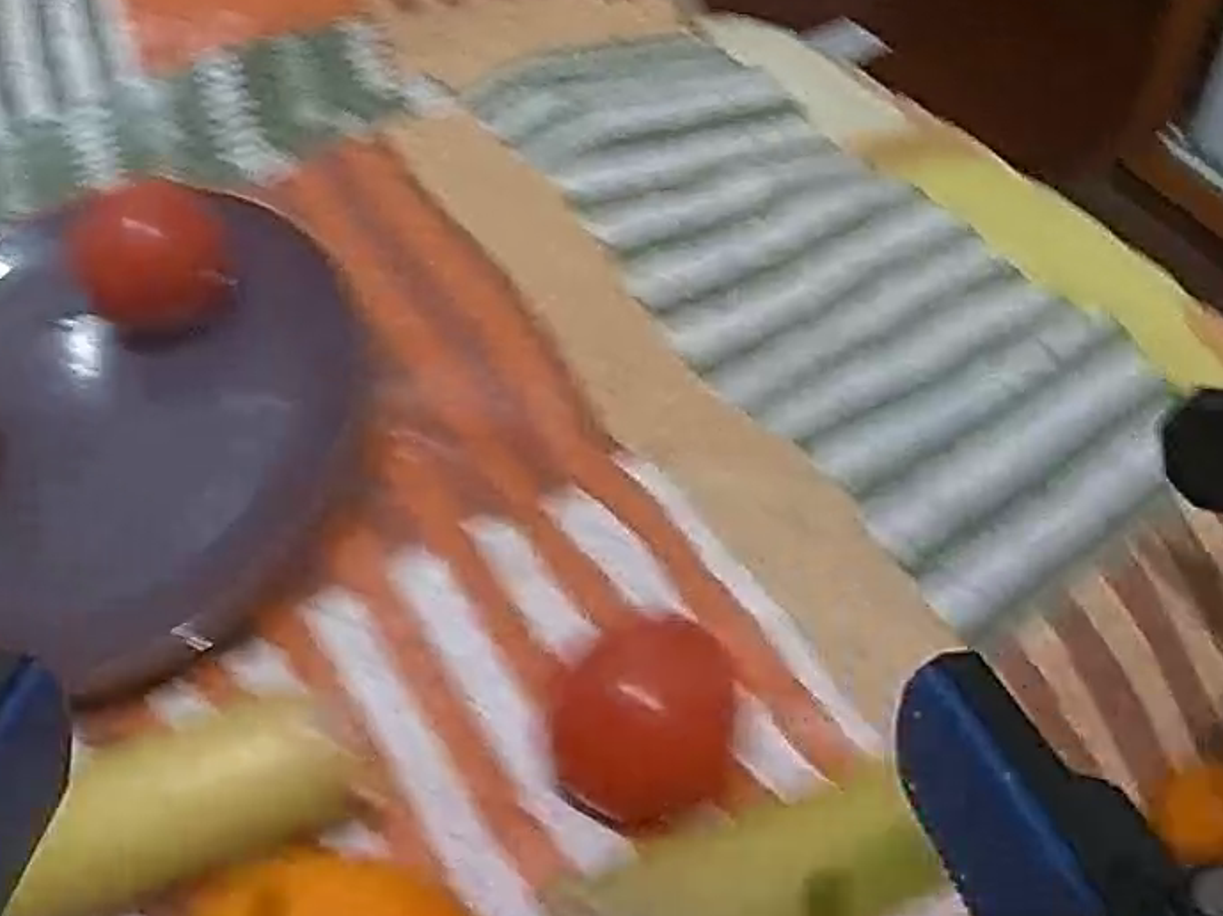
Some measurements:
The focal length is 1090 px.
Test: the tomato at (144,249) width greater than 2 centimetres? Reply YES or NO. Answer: YES
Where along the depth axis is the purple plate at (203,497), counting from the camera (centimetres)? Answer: roughly 30.1 centimetres
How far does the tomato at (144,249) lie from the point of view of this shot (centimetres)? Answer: roughly 31.9 centimetres
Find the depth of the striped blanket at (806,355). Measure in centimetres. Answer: roughly 32.5 centimetres
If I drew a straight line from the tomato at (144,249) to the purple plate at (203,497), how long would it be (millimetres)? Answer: roughly 78 millimetres
